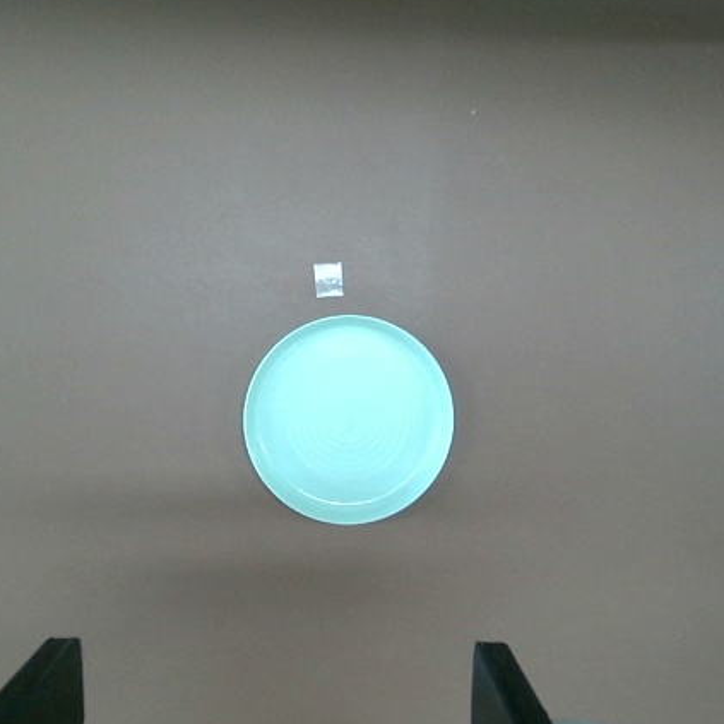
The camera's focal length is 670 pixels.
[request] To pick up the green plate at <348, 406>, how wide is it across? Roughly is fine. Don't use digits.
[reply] Nineteen centimetres
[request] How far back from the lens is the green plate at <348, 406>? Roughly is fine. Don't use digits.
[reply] Sixty centimetres
